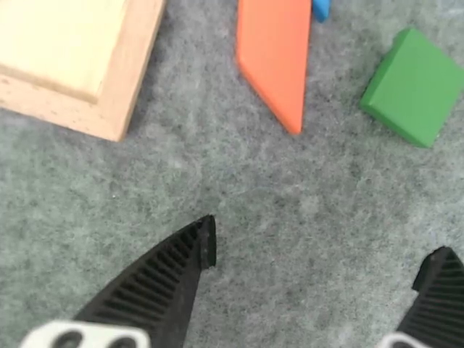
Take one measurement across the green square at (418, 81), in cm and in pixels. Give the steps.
True size: about 3.6 cm
Edges: (391, 128), (438, 49)
Apparent size = sqrt((438 - 391)^2 + (128 - 49)^2) = 92 px
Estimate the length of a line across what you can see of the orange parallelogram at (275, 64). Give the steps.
True size: about 2.6 cm
Edges: (237, 61), (307, 67)
Apparent size = sqrt((307 - 237)^2 + (67 - 61)^2) = 70 px
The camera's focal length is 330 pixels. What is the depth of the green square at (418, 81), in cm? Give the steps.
Distance = focal length * true size / apparent size = 330 * 3.6 / 92 = 12.9 cm
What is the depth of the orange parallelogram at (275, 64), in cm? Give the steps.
Distance = focal length * true size / apparent size = 330 * 2.6 / 70 = 12.3 cm
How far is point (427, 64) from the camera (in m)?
0.13
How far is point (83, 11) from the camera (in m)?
0.11
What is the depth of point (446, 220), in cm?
15.7
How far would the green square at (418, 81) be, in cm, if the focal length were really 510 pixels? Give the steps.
Distance = focal length * true size / apparent size = 510 * 3.6 / 92 = 20.0 cm
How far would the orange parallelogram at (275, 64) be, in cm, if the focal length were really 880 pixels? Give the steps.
Distance = focal length * true size / apparent size = 880 * 2.6 / 70 = 32.7 cm
